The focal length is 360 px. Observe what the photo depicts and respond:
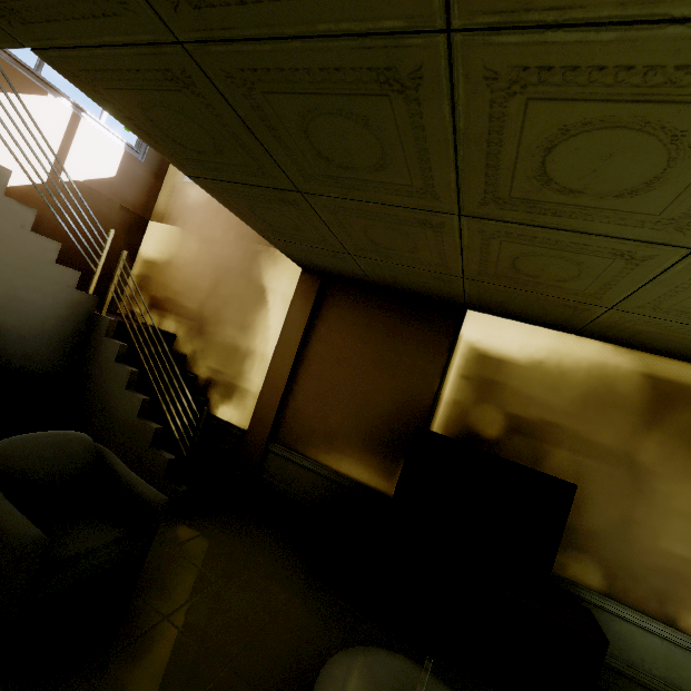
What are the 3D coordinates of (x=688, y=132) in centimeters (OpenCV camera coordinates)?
(98, -61, 104)

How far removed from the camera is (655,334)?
268cm

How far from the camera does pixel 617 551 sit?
3.03 meters

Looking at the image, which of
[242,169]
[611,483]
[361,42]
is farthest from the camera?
[611,483]

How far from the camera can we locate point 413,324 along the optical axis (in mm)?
3904

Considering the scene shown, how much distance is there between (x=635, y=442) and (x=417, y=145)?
322 centimetres

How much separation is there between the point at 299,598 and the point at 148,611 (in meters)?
1.10

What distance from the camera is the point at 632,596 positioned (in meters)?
2.95

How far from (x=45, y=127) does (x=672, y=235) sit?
5.82 metres

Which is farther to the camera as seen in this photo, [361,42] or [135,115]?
[135,115]

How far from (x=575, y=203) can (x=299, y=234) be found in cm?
212

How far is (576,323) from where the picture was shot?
302cm

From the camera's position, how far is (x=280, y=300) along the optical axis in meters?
4.50

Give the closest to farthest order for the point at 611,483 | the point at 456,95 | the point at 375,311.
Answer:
the point at 456,95, the point at 611,483, the point at 375,311

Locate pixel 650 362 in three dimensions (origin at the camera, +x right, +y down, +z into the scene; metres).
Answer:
(2.68, 0.15, 3.17)

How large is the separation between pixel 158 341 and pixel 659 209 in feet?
16.4

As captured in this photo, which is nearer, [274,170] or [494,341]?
[274,170]

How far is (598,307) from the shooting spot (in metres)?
2.53

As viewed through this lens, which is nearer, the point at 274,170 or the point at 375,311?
the point at 274,170

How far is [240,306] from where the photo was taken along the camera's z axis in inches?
185

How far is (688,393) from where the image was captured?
305 centimetres

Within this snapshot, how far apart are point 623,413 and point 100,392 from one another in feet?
17.1

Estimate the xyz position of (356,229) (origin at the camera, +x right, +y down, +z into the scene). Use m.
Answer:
(0.08, -0.83, 2.57)
